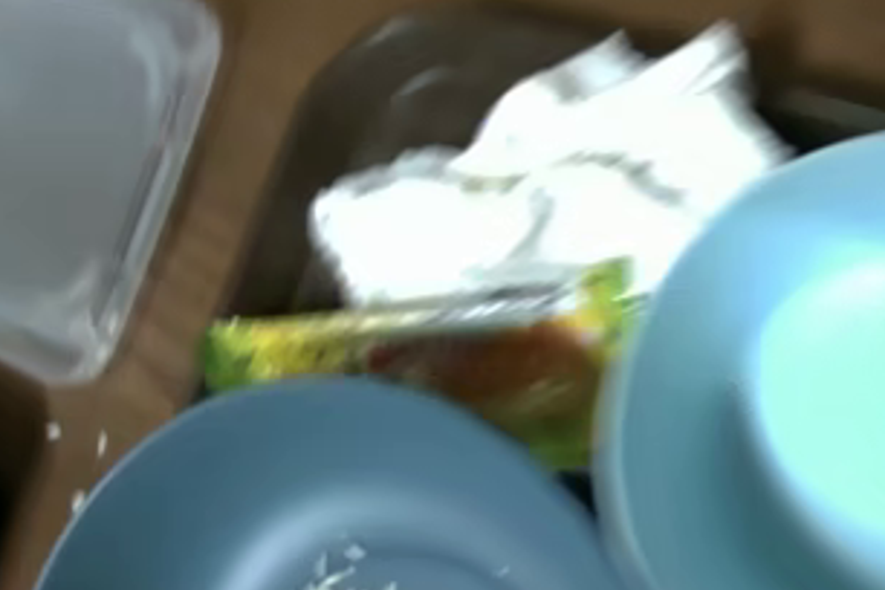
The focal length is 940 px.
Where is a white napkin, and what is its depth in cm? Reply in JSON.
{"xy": [623, 143], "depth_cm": 22.1}
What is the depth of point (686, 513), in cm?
20.1
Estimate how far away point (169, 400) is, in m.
0.313
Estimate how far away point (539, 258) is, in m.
0.229
